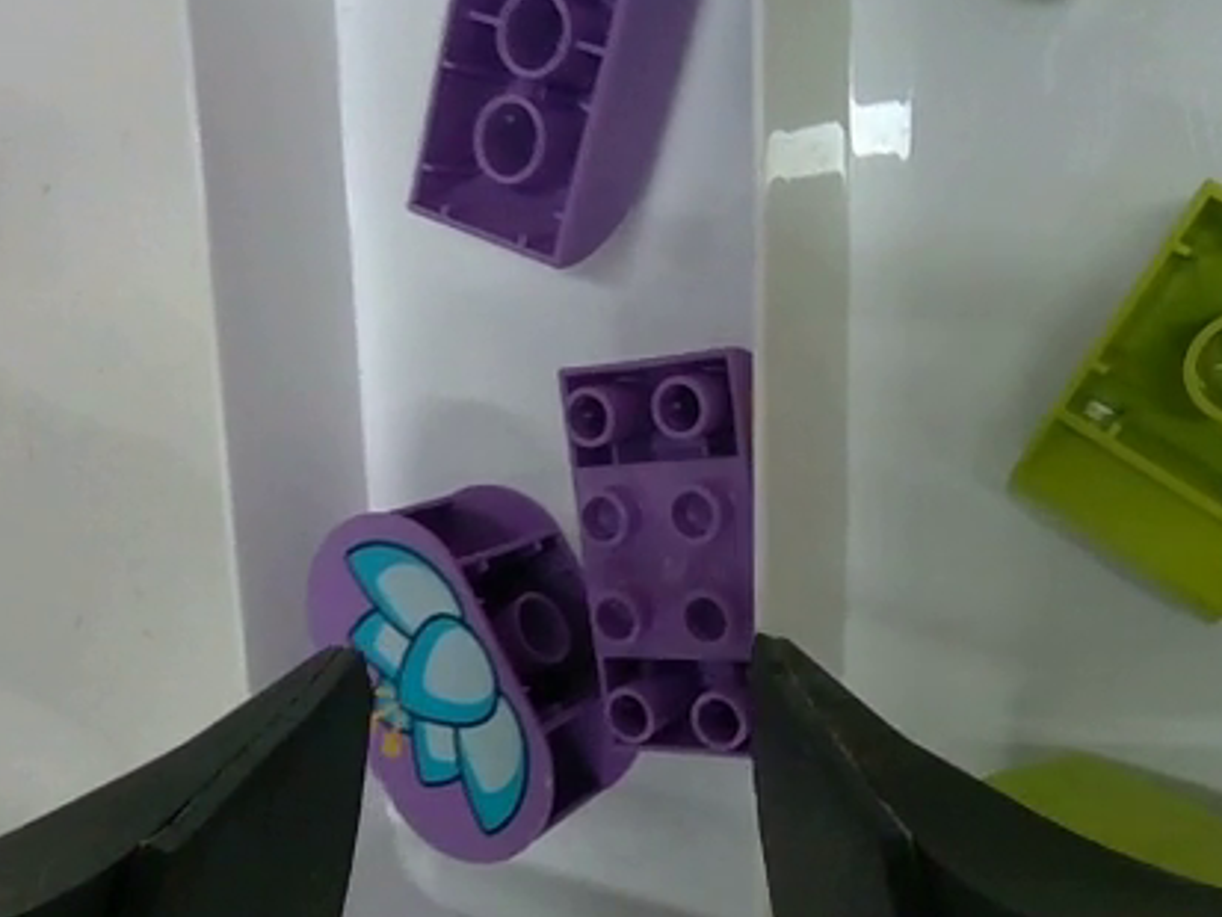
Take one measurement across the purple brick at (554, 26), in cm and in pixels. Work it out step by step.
Actual size ≈ 3.6 cm
Edge pixels: (451, 4), (682, 54)
Size in the image = √((682 - 451)² + (54 - 4)²) = 236 px
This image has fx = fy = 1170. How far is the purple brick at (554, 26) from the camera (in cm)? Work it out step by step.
Distance from the camera = focal length · actual size / size in the image = 1170 · 3.6 / 236 = 17.8 cm
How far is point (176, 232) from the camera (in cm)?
25.9
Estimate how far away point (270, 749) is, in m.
0.108
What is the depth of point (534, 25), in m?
0.176
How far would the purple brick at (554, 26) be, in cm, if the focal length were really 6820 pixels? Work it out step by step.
Distance from the camera = focal length · actual size / size in the image = 6820 · 3.6 / 236 = 104.0 cm
